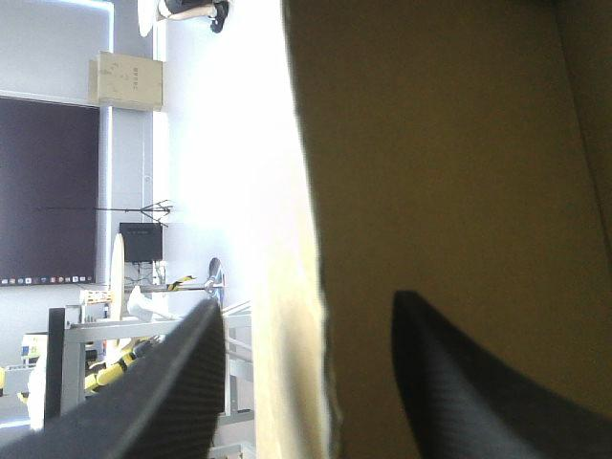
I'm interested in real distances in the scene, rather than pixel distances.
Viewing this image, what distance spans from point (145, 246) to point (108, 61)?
1.520 m

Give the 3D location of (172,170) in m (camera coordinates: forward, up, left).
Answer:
(3.642, 0.270, 0.996)

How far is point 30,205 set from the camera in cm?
322.5

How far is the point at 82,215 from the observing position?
336.6cm

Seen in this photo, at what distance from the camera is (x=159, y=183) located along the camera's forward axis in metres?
3.714

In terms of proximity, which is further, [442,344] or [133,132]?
[133,132]

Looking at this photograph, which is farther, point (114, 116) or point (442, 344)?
point (114, 116)

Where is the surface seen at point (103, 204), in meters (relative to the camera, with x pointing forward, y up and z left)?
(3.463, 0.012, 1.444)

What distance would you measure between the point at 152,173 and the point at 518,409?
12.665 feet

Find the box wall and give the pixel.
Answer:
(459, 143)

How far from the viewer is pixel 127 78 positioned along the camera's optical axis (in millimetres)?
3784

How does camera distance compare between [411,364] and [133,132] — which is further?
[133,132]

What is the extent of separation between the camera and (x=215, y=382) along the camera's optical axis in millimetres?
109

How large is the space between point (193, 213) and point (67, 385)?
2.009 metres

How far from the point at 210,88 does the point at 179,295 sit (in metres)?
1.366

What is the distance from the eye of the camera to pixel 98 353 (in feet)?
7.881

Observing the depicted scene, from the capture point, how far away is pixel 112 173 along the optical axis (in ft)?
11.661

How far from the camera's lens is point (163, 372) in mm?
82
